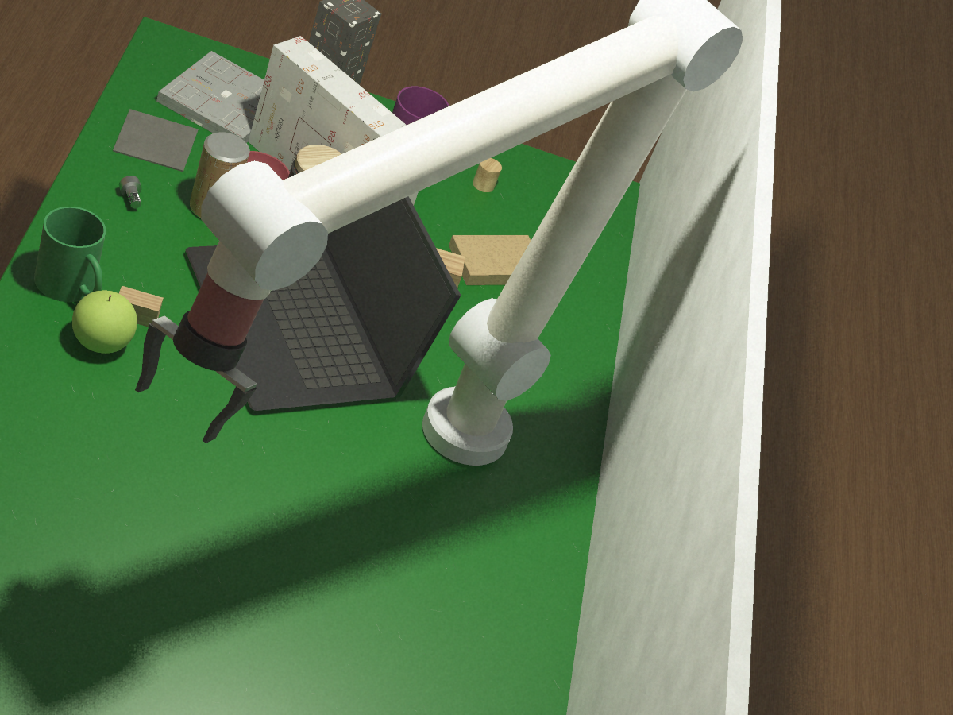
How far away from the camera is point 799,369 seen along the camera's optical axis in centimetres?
402.8

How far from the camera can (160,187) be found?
2.745 metres

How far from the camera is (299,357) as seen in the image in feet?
8.389

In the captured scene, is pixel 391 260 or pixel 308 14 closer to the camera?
pixel 391 260

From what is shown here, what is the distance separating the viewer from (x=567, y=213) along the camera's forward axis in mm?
2304

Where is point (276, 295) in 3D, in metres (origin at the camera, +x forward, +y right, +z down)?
(2.635, -0.282, -0.088)

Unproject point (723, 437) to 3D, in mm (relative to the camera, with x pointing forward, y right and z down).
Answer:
(1920, 254, 82)

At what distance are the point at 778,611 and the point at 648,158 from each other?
4.391ft

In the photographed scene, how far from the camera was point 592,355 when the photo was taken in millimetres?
2758

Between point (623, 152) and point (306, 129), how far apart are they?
27.20 inches

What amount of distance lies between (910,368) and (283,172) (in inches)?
73.06

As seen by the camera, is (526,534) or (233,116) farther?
(233,116)

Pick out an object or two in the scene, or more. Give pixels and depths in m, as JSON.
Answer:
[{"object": "box", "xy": [488, 257], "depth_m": 2.816}, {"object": "mug", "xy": [70, 254], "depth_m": 2.464}]

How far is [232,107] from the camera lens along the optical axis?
289.5 cm

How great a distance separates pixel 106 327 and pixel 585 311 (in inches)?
30.02

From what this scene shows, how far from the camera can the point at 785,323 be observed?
412.9 centimetres

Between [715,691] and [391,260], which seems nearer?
[715,691]

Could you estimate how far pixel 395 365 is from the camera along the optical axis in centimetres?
256.2
